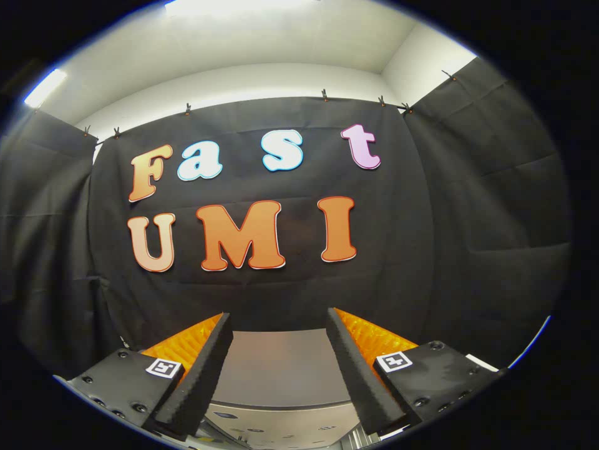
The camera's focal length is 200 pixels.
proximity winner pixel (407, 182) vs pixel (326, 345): pixel (326, 345)
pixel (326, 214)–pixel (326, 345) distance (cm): 57.9
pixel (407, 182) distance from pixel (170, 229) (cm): 115.2
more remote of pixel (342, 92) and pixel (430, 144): pixel (342, 92)
